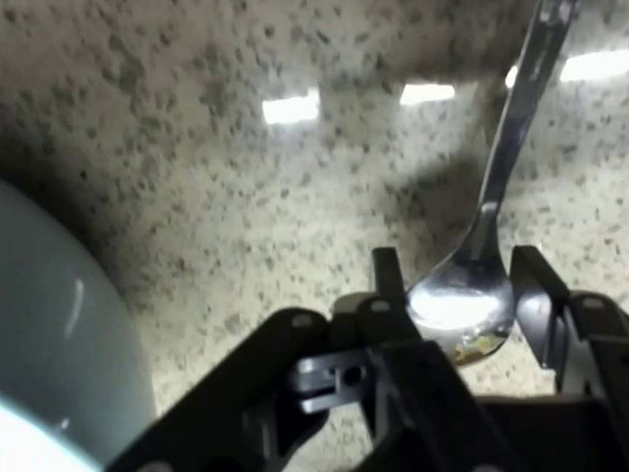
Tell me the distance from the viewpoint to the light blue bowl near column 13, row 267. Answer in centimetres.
Somewhere near 11 cm.
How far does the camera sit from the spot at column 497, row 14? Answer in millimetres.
About 139 mm.
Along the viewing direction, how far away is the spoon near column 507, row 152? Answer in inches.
6 in or so.
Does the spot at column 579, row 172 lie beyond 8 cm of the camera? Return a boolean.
True
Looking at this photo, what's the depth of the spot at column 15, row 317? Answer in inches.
Roughly 4 in.
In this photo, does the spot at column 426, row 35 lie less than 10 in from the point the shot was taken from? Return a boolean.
True
